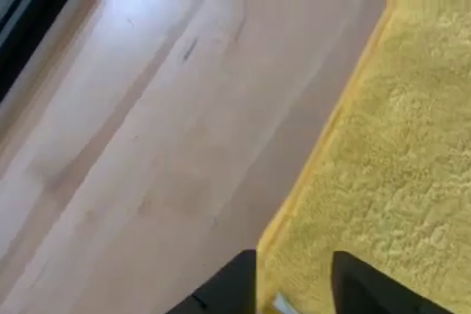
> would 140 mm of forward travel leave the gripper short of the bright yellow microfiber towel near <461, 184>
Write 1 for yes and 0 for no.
0
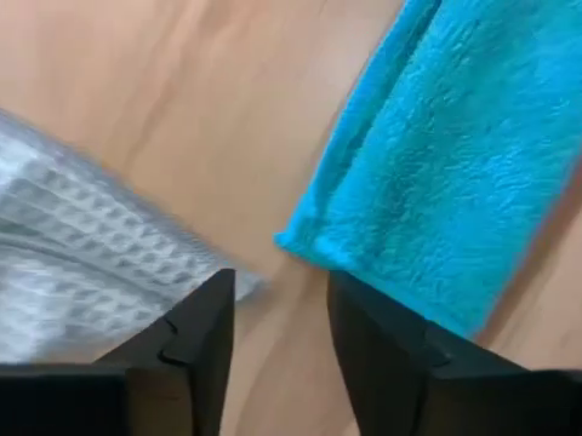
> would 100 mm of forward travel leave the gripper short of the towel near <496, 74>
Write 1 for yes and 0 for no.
0
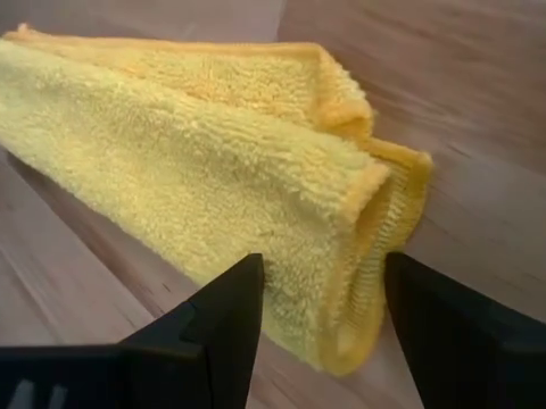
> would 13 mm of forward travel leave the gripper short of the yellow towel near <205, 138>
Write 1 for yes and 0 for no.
1
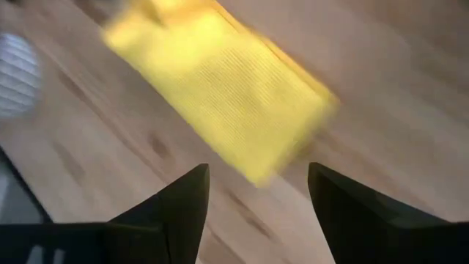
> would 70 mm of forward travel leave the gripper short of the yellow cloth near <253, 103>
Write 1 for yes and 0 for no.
1
